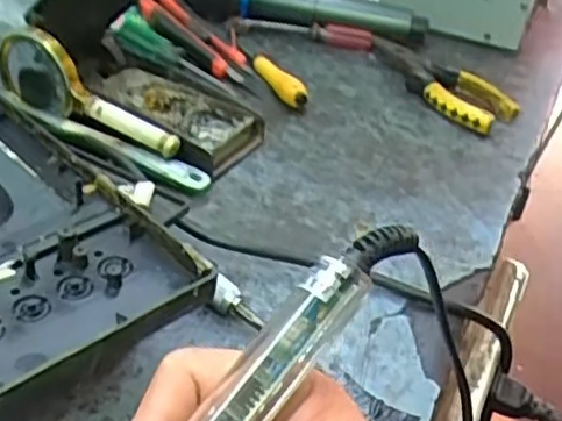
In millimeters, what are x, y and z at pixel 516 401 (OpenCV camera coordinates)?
(134, 109, 441)

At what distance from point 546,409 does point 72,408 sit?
0.261 metres

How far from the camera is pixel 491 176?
1.827 ft

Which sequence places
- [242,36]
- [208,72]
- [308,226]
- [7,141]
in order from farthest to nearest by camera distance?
1. [242,36]
2. [208,72]
3. [308,226]
4. [7,141]

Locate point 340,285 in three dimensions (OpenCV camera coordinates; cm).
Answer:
(2.0, 2.5, 25.8)

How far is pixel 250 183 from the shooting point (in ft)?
1.713

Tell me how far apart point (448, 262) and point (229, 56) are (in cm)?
28.5

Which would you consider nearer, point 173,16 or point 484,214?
point 484,214

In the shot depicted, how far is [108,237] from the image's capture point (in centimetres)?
37.3

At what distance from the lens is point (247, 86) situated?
634 mm

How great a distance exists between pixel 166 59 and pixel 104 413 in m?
0.374

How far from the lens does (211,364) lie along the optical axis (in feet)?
0.867

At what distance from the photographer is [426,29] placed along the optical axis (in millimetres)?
813

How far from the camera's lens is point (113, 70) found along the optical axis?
581 millimetres

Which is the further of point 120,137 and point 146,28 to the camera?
point 146,28

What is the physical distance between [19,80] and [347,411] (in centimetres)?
37.9

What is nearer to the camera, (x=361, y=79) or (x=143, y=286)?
(x=143, y=286)

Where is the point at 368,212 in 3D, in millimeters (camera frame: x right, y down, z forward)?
(57, 1, 505)

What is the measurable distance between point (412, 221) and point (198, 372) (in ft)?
0.887

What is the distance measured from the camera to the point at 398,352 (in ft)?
1.321

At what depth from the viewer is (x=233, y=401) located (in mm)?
251

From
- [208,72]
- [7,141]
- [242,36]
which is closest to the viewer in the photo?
[7,141]

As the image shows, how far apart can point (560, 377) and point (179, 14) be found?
45.76 inches
